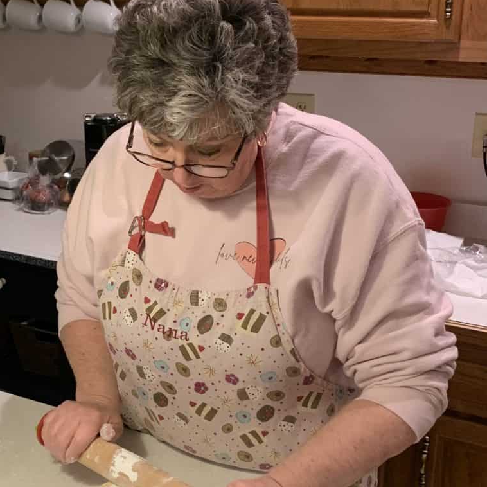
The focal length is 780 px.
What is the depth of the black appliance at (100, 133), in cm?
228.7
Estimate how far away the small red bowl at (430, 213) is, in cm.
208.8
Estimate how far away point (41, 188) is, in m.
2.369
